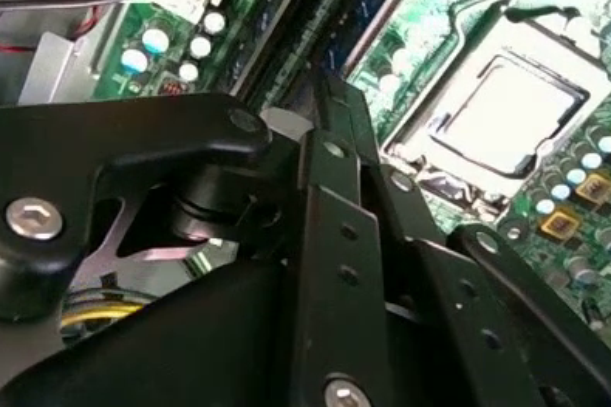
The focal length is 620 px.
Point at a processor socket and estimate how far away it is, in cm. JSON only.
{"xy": [520, 88], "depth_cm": 18.7}
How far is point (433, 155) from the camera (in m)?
0.201
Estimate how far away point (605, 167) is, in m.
0.207
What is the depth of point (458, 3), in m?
0.177
